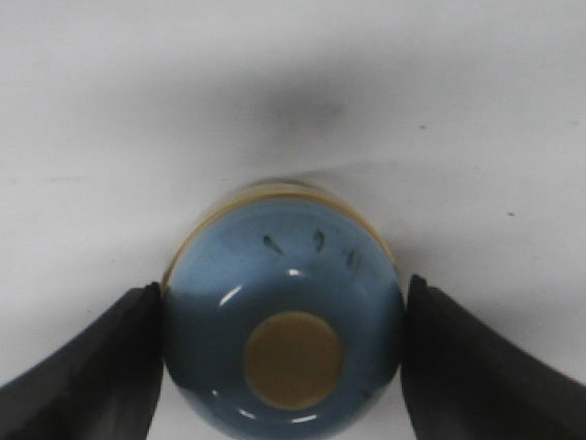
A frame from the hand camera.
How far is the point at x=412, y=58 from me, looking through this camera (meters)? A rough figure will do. The depth is 0.15 meters.
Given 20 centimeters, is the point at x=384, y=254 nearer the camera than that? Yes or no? yes
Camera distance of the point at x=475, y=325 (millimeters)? 95 millimeters or so.
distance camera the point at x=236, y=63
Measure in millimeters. 150 millimeters.
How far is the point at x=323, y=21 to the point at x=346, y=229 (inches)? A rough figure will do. 3 inches
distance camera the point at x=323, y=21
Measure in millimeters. Its depth is about 151 millimeters.
